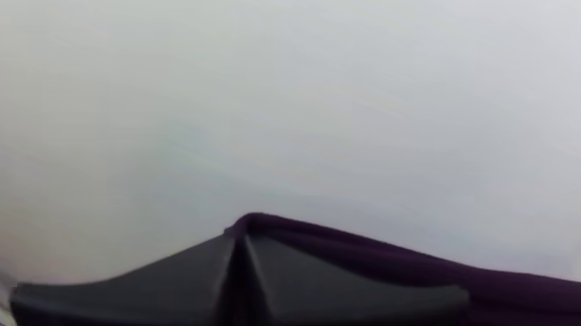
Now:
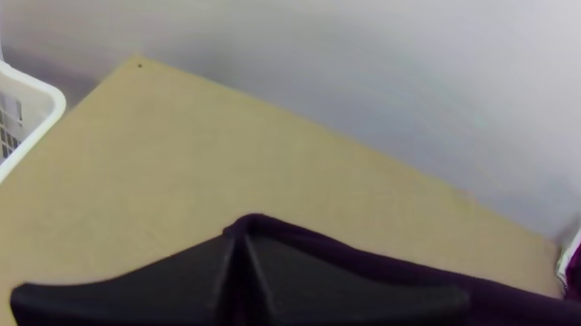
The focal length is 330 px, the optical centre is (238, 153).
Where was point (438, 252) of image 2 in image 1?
out of view
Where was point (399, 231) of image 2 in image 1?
out of view
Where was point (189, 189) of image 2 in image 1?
out of view
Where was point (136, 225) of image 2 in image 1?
out of view
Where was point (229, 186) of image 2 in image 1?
out of view
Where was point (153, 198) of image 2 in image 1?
out of view
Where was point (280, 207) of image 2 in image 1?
out of view
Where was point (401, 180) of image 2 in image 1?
out of view
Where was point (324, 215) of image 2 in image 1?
out of view
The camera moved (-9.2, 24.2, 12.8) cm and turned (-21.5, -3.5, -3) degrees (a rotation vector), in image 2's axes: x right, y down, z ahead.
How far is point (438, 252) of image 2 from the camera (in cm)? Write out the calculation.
Match in image 1: out of view, so can't triangulate
Depth by eye ≈ 37.0 cm
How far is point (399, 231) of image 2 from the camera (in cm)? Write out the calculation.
Match in image 1: out of view, so can't triangulate
Depth by eye ≈ 37.9 cm
